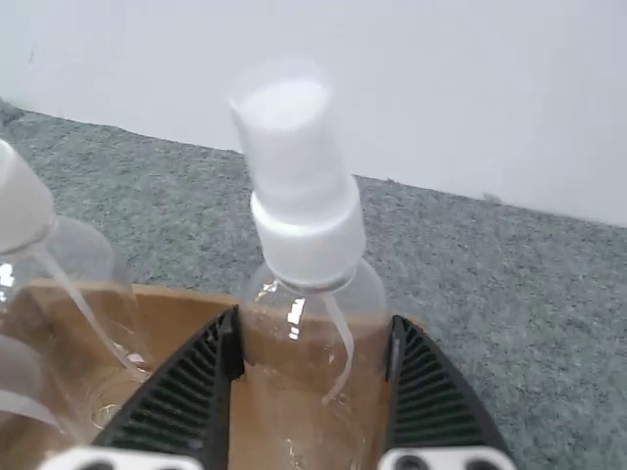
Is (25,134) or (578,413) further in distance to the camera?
(25,134)

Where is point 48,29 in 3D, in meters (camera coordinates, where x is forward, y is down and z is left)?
(0.316, -0.148, 0.197)

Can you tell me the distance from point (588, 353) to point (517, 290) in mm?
46

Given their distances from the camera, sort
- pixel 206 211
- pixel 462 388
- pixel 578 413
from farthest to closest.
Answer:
pixel 206 211
pixel 578 413
pixel 462 388

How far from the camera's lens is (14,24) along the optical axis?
1.050 ft

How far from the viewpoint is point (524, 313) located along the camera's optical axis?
23.4cm

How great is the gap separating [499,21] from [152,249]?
0.23 metres

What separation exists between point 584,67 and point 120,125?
0.33m

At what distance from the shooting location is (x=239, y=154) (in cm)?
34.3

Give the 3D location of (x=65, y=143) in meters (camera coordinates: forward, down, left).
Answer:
(0.345, -0.072, 0.200)

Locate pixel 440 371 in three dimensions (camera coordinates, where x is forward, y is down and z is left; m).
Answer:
(0.101, 0.031, -0.027)

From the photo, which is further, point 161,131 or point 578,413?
point 161,131

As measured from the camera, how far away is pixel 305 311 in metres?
0.11

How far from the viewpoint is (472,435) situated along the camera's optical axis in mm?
82

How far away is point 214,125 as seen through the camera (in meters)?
0.33

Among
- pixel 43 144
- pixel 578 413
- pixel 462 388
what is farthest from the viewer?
pixel 43 144

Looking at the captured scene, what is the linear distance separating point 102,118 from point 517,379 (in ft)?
1.14

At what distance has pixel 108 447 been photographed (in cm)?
7.5

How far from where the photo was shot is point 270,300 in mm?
110

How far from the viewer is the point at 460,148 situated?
11.28 inches

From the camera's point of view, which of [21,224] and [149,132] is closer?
[21,224]

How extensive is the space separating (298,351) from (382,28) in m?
0.21

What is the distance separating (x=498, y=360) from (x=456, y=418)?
5.53 inches
